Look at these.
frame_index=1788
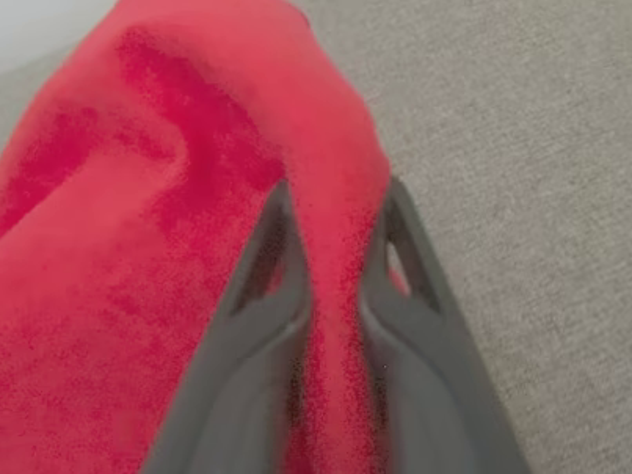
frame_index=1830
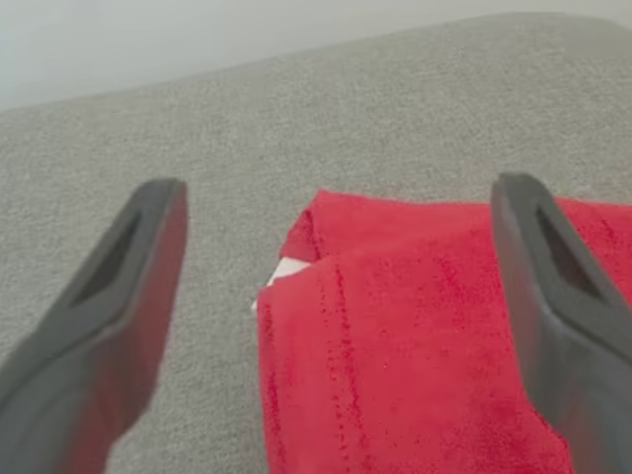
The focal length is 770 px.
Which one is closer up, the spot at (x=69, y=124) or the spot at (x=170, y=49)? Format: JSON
{"estimate": "spot at (x=69, y=124)"}
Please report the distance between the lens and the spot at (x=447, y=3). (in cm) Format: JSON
{"estimate_cm": 50.2}
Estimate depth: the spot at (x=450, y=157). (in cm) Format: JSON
{"estimate_cm": 29.6}
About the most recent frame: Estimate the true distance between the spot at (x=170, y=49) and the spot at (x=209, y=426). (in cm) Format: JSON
{"estimate_cm": 34.1}
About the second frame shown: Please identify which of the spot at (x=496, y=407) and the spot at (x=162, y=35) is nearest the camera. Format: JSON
{"estimate": "spot at (x=496, y=407)"}
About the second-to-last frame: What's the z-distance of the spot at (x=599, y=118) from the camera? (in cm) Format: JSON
{"estimate_cm": 24.8}
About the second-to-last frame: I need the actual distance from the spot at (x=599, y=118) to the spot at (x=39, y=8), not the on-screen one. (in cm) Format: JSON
{"estimate_cm": 36.0}
